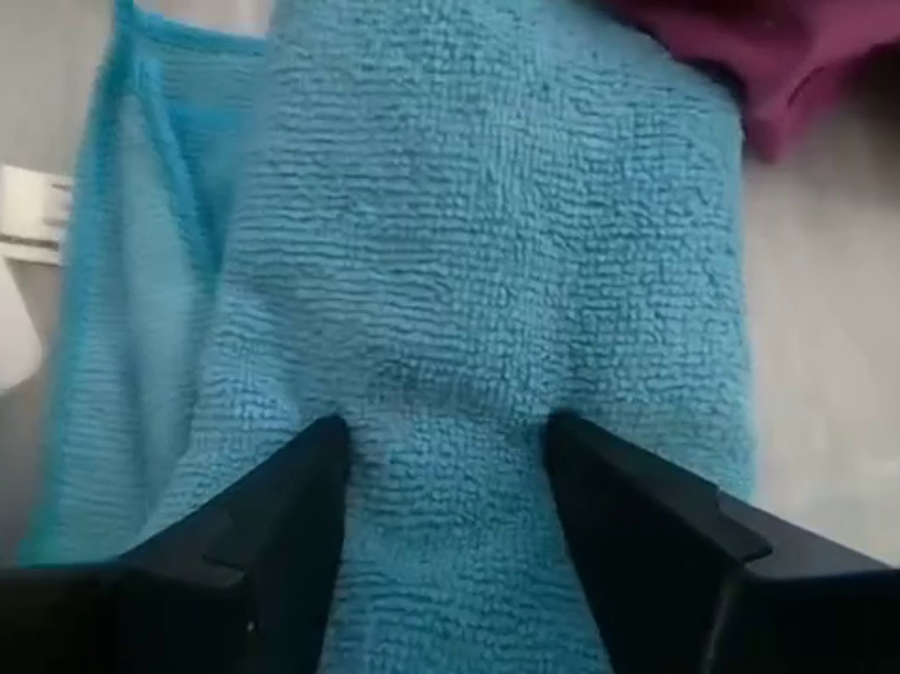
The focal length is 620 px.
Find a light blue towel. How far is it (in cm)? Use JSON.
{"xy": [408, 213], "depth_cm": 10.5}
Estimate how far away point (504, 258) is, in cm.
10.5
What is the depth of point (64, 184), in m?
0.14
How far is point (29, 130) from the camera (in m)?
0.14
